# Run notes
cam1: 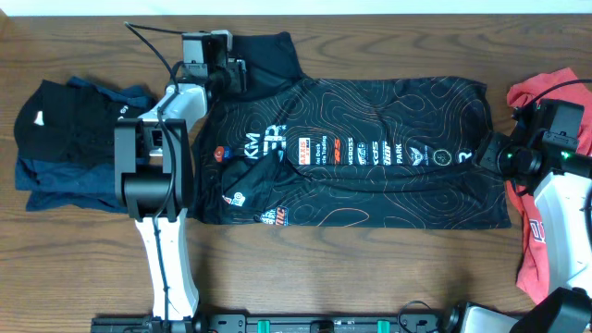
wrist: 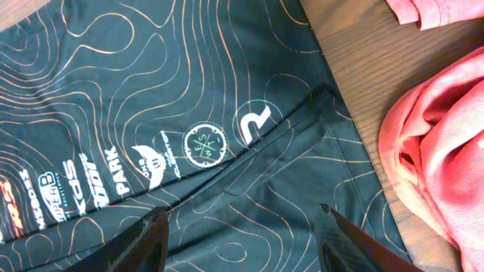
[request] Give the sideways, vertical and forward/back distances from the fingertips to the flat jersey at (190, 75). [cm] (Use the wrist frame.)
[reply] left by 4.7, up by 2.6, forward by 15.9
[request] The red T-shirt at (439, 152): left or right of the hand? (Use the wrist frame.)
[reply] right
